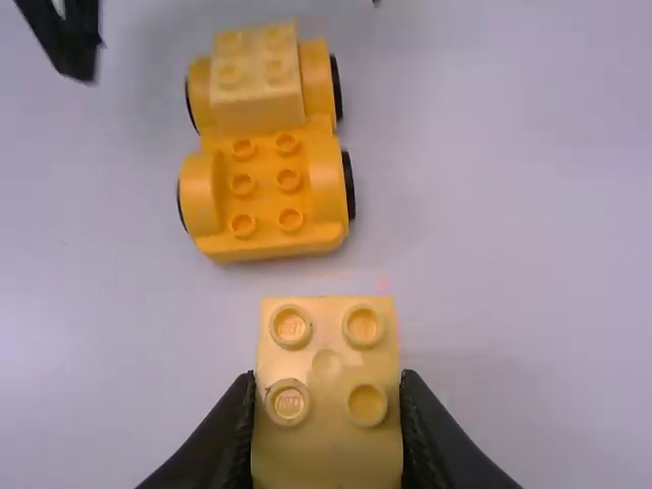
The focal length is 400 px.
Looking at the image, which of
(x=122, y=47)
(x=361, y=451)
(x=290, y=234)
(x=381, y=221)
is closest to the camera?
(x=361, y=451)

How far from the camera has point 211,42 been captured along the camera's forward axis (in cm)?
20.2

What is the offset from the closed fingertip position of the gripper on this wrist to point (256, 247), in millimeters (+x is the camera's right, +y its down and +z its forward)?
(-24, -36, 39)

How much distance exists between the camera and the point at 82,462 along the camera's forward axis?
5.09 inches

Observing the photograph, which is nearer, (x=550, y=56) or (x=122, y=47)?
(x=550, y=56)

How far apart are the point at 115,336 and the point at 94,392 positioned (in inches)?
0.78

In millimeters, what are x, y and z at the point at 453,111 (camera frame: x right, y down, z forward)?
(56, -61, 175)

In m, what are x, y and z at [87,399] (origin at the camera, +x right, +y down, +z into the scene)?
(-0.083, 0.052, 0.137)

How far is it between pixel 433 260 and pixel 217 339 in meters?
0.084

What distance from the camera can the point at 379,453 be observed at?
81mm

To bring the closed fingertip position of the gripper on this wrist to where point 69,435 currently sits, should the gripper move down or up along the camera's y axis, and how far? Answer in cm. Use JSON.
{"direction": "down", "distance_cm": 2.8}

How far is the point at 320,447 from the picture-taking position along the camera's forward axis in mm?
82

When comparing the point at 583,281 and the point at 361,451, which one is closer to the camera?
the point at 361,451

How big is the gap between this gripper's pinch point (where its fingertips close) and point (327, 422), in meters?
0.012

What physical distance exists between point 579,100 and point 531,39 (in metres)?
0.041

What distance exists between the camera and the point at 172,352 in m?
0.141

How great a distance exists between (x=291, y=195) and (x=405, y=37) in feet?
0.374

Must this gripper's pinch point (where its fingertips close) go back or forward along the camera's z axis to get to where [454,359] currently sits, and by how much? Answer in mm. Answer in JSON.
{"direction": "forward", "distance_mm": 39}

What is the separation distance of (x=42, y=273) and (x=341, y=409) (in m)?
0.140

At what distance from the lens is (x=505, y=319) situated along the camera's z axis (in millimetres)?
138

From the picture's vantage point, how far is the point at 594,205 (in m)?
0.153

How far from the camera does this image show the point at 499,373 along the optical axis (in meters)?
0.132

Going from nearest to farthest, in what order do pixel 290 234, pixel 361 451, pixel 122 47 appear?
pixel 361 451 → pixel 290 234 → pixel 122 47

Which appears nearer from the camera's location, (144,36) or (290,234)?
(290,234)

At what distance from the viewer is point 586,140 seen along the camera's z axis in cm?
16.4

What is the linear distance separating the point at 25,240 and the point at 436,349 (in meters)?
0.169

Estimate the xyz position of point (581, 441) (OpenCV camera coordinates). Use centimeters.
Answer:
(7.8, 5.9, 12.2)
